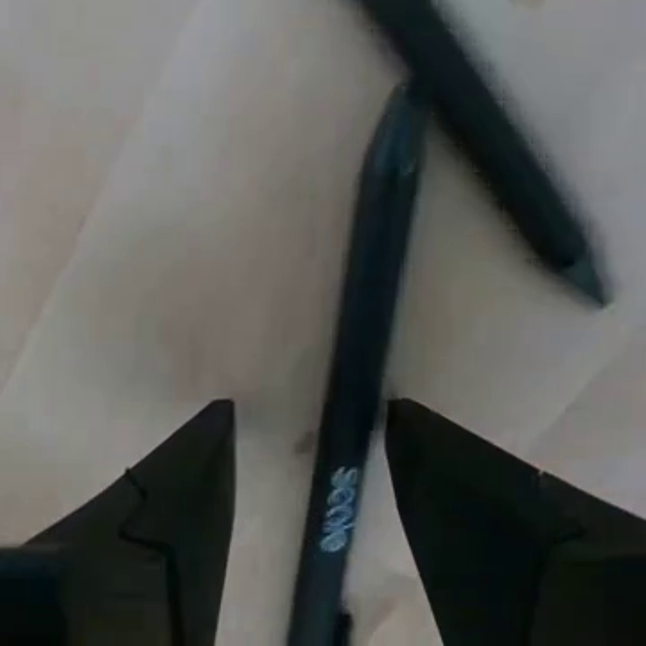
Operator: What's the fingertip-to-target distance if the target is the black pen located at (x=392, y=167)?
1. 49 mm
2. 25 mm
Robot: 1. 49 mm
